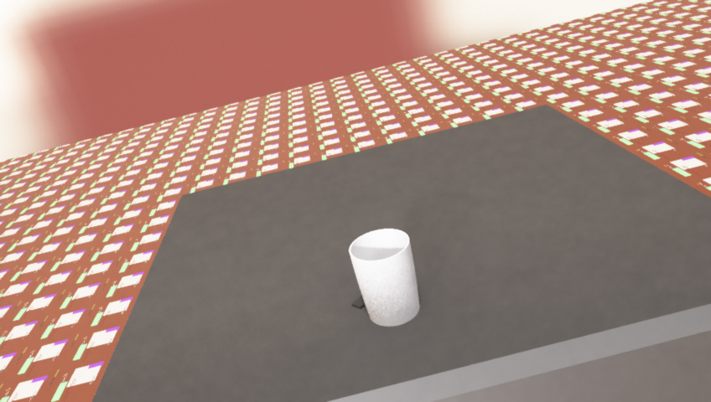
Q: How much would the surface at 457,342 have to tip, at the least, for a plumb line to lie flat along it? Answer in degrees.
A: 90 deg.
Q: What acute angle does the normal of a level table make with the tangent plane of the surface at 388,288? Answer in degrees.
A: 2 deg.
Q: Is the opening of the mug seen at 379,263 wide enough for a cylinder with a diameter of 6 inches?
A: No.
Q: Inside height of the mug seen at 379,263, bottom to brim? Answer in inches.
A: 4 inches.
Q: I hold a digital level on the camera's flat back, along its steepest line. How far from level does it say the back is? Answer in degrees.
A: 65 deg.
